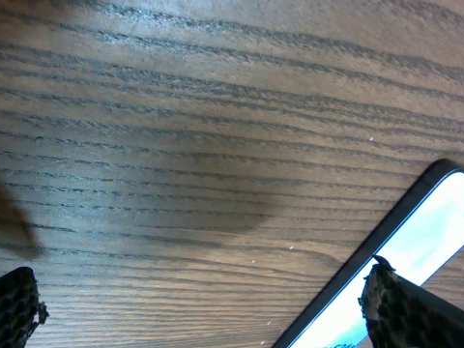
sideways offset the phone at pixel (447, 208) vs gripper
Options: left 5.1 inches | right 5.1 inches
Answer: right 5.1 inches
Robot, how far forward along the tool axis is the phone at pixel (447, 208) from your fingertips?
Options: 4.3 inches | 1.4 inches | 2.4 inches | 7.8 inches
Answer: 2.4 inches
